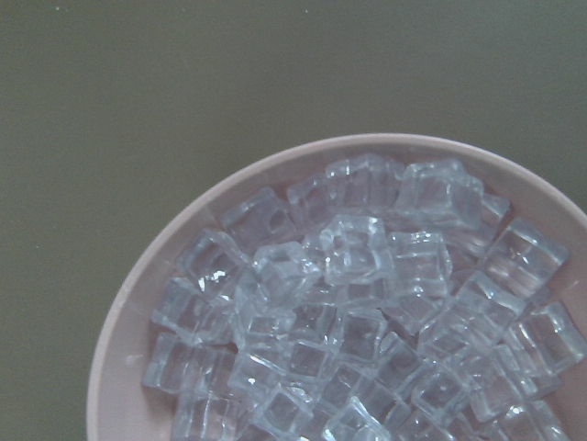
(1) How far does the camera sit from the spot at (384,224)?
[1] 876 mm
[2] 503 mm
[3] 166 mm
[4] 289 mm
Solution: 3
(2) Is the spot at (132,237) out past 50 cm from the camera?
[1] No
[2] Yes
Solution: 1
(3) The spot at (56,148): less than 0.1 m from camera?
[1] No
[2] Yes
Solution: 1
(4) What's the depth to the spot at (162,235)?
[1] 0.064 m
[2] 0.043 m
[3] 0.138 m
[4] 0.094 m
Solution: 3
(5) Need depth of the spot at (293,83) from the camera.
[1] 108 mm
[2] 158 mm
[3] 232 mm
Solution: 3
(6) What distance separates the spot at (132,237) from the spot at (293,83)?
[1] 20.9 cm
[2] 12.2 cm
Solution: 2
